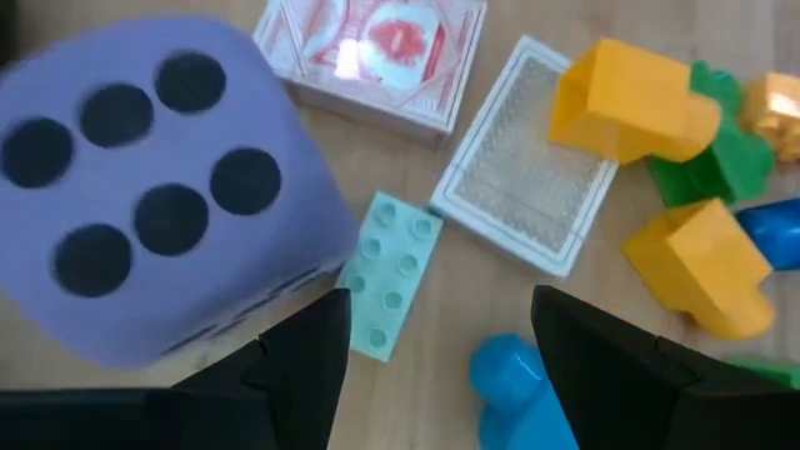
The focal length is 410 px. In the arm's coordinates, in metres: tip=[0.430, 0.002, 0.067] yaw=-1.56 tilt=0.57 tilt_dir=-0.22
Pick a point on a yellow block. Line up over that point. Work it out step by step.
Yellow block: at (698, 261)
Where the gripper would land: (409, 305)
Gap right in the picture ≈ 0.112 m
Gap up in the picture ≈ 0.016 m
Picture right, in the arm's axes = (cos(yaw), sin(yaw)) = (cos(-1.56), sin(-1.56)) = (0.011, -1.000)
Picture up, in the arm's axes = (-sin(yaw), cos(yaw)) = (1.000, 0.011)
Move = gap right × picture right + gap up × picture up = 0.112 × (0.011, -1.000) + 0.016 × (1.000, 0.011) = (0.017, -0.112) m
New position = tip + move = (0.430, 0.002) + (0.017, -0.112) = (0.447, -0.110) m
Distance to move = √(0.017² + (-0.112)²) = 0.113 m
Lined up already (within 0.02 m)? 0.113 ≥ 0.02, so no
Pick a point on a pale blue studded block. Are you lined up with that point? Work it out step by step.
Pale blue studded block: at (381, 274)
Where the gripper would land: (409, 305)
Gap right in the picture ≈ -0.012 m
Gap up in the picture ≈ 0.012 m
Picture right, in the arm's axes = (cos(yaw), sin(yaw)) = (cos(-1.56), sin(-1.56)) = (0.011, -1.000)
Picture up, in the arm's axes = (-sin(yaw), cos(yaw)) = (1.000, 0.011)
Move = gap right × picture right + gap up × picture up = -0.012 × (0.011, -1.000) + 0.012 × (1.000, 0.011) = (0.012, 0.012) m
New position = tip + move = (0.430, 0.002) + (0.012, 0.012) = (0.442, 0.014) m
Distance to move = √(0.012² + 0.012²) = 0.017 m
Lined up (within 0.02 m)? 0.017 < 0.02, so yes
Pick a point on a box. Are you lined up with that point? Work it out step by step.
Box: at (370, 56)
Where the gripper would land: (409, 305)
Gap right in the picture ≈ -0.018 m
Gap up in the picture ≈ 0.102 m
Picture right, in the arm's axes = (cos(yaw), sin(yaw)) = (cos(-1.56), sin(-1.56)) = (0.011, -1.000)
Picture up, in the arm's axes = (-sin(yaw), cos(yaw)) = (1.000, 0.011)
Move = gap right × picture right + gap up × picture up = -0.018 × (0.011, -1.000) + 0.102 × (1.000, 0.011) = (0.102, 0.019) m
New position = tip + move = (0.430, 0.002) + (0.102, 0.019) = (0.532, 0.021) m
Distance to move = √(0.102² + 0.019²) = 0.104 m
Lined up (within 0.02 m)? 0.104 ≥ 0.02, so no
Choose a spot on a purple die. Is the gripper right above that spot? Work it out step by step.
Purple die: at (179, 216)
Where the gripper would land: (409, 305)
Gap right in the picture ≈ -0.065 m
Gap up in the picture ≈ 0.019 m
Picture right, in the arm's axes = (cos(yaw), sin(yaw)) = (cos(-1.56), sin(-1.56)) = (0.011, -1.000)
Picture up, in the arm's axes = (-sin(yaw), cos(yaw)) = (1.000, 0.011)
Move = gap right × picture right + gap up × picture up = -0.065 × (0.011, -1.000) + 0.019 × (1.000, 0.011) = (0.018, 0.065) m
New position = tip + move = (0.430, 0.002) + (0.018, 0.065) = (0.448, 0.067) m
Distance to move = √(0.018² + 0.065²) = 0.067 m
Lined up (within 0.02 m)? 0.067 ≥ 0.02, so no
